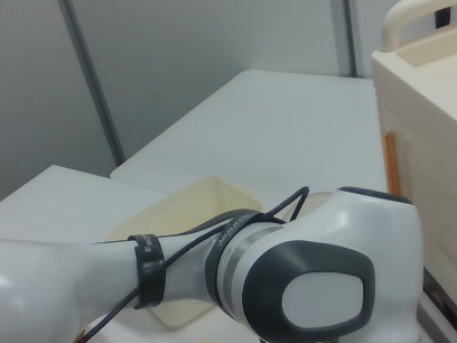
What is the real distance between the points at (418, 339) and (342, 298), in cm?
11.2
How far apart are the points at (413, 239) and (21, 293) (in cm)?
31.7
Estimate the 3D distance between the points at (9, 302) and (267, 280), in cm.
19.0
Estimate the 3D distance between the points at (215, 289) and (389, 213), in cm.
16.2
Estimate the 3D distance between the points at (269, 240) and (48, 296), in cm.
17.9
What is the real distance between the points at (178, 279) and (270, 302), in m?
0.125
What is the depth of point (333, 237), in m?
0.550
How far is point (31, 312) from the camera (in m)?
0.458
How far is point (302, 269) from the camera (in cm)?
52.3
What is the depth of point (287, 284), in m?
0.521
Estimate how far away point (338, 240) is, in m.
0.550
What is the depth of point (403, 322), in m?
0.577
